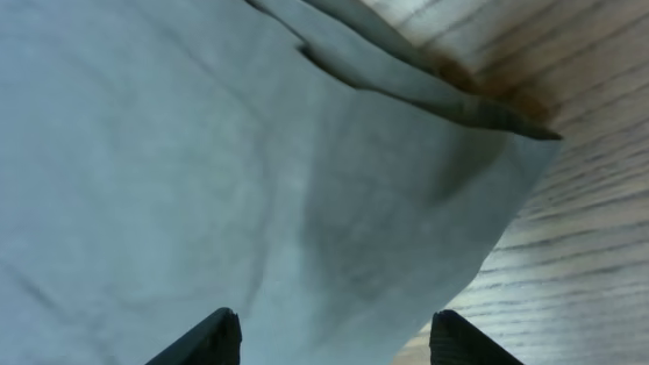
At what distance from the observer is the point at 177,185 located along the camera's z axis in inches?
7.00

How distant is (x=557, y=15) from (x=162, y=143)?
0.161 m

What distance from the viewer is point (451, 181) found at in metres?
0.141

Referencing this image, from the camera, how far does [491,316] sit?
6.63 inches

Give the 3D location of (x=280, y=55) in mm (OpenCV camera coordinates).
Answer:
(-16, -48, 143)

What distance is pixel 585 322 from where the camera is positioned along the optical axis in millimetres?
154

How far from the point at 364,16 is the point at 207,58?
6.3cm

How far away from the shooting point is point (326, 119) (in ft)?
0.481

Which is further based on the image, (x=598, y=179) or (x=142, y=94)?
(x=142, y=94)

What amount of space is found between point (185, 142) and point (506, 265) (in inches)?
5.87

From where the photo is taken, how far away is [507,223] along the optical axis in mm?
147

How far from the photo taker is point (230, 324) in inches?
3.63

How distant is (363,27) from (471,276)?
0.113 metres

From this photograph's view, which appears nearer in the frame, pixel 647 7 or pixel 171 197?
pixel 647 7

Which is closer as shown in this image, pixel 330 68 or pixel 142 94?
pixel 330 68

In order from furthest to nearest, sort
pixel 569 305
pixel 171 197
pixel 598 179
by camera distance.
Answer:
1. pixel 171 197
2. pixel 569 305
3. pixel 598 179

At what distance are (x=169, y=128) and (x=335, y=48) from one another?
8.3 cm

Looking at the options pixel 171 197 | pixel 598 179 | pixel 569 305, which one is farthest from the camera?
pixel 171 197

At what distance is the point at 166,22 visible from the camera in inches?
5.84

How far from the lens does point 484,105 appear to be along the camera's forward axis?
131mm

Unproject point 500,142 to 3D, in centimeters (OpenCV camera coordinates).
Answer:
(6.2, -1.4, 13.1)

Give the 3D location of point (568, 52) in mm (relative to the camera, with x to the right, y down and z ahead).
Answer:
(79, -42, 120)
